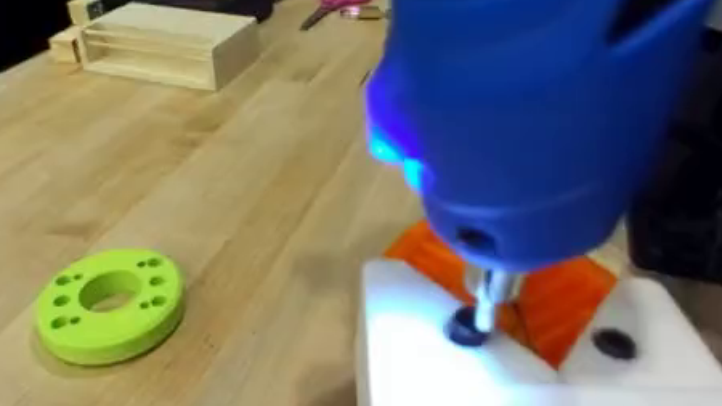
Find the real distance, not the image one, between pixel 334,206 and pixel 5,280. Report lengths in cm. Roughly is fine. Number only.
24
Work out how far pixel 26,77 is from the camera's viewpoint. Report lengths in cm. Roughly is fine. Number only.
67
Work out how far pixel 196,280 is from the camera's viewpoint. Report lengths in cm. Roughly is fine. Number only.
40
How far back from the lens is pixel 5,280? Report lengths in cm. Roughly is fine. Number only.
40
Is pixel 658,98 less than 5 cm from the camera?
no
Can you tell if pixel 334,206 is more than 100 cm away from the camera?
no
